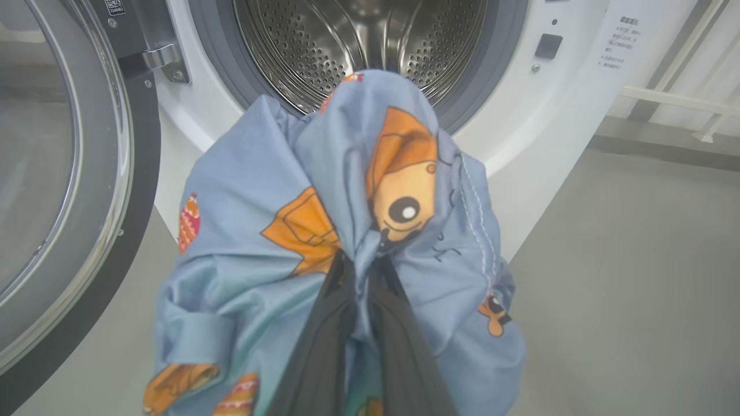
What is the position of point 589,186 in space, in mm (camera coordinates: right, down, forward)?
(708, -54, 901)

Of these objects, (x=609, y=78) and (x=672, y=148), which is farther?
(x=672, y=148)

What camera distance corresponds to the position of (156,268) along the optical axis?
1.814 ft

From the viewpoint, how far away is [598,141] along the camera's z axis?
3.650 feet

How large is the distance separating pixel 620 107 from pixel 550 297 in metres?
1.143

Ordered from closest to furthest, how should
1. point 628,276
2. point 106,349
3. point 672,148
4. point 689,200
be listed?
1. point 106,349
2. point 628,276
3. point 689,200
4. point 672,148

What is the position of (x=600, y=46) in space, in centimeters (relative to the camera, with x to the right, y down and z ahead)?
(22.3, -15.2, 26.5)

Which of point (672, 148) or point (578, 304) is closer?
point (578, 304)

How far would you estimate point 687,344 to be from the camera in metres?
0.526

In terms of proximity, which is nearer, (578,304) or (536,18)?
(536,18)

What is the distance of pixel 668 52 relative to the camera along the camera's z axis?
3.322 feet

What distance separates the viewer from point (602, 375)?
1.556 ft

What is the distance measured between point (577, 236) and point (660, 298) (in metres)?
0.205

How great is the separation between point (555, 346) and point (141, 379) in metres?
0.682

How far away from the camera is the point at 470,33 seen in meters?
0.292

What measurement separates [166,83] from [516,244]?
0.522 metres

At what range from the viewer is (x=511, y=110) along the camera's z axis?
325 millimetres

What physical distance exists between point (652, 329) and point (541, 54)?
62.1cm

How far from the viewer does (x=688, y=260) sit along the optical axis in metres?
0.699

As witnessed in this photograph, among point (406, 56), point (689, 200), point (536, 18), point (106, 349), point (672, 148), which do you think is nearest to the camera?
point (536, 18)

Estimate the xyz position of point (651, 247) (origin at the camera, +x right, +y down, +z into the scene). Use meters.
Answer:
(0.738, 0.114, 0.720)

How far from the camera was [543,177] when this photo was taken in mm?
368

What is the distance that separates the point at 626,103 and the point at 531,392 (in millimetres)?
1368
